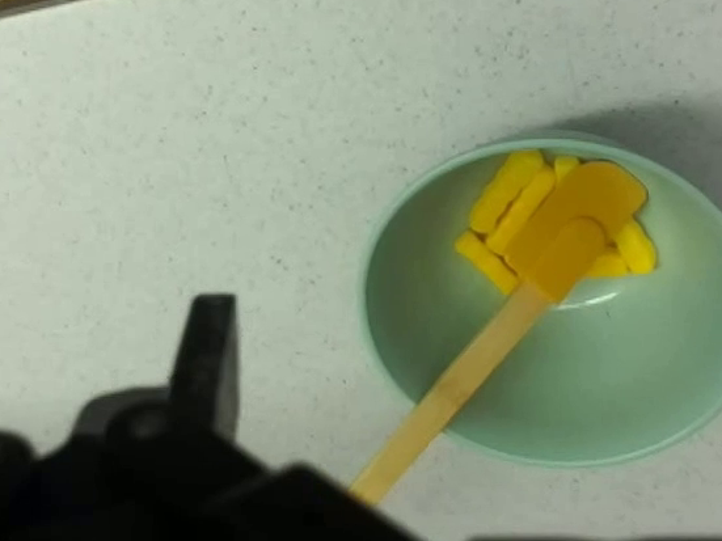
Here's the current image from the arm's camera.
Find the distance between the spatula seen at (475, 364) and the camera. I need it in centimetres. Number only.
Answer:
44.8
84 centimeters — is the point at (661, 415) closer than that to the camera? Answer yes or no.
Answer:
Yes
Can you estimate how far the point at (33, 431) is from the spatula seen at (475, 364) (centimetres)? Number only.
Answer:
35.8
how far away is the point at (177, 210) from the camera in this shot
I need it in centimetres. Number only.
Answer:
53.8
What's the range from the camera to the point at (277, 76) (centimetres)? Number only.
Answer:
48.4
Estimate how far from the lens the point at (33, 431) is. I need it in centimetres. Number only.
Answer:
66.3
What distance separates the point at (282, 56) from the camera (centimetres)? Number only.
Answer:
47.8
